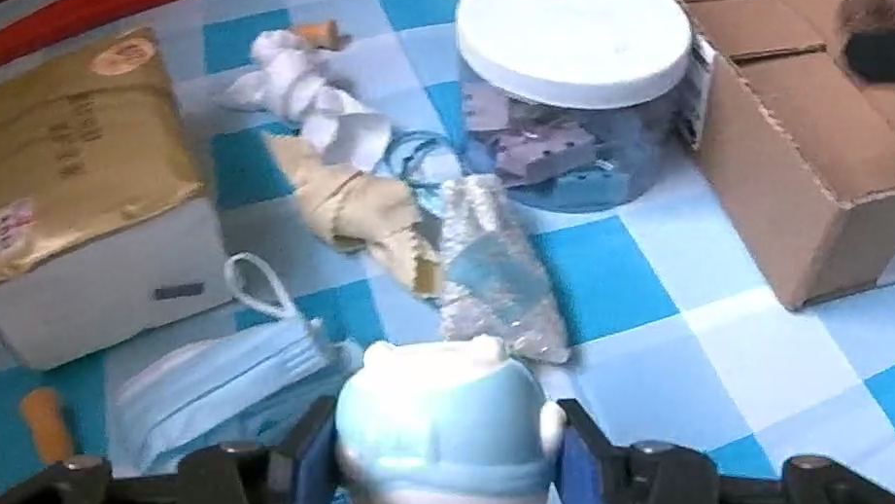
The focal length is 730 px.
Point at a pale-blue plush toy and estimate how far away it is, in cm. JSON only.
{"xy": [444, 465], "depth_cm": 11.7}
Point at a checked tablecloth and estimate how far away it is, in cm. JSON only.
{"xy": [799, 329], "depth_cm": 25.9}
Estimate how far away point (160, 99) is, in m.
0.264
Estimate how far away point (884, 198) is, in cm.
21.9
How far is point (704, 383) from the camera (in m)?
0.246
